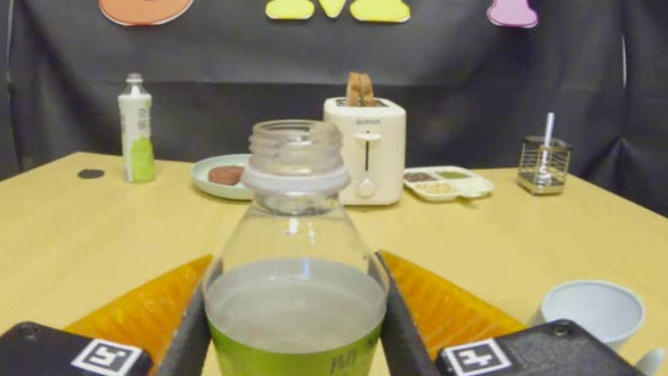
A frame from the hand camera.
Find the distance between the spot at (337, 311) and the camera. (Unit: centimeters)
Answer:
about 10.9 centimeters
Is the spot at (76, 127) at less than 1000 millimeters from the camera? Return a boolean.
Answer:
true
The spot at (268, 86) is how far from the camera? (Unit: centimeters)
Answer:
about 75.3 centimeters
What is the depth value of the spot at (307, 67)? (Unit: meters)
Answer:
about 0.751 meters
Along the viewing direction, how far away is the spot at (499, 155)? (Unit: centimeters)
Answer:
about 86.3 centimeters
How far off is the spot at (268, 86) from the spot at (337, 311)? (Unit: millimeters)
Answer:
about 722 millimeters
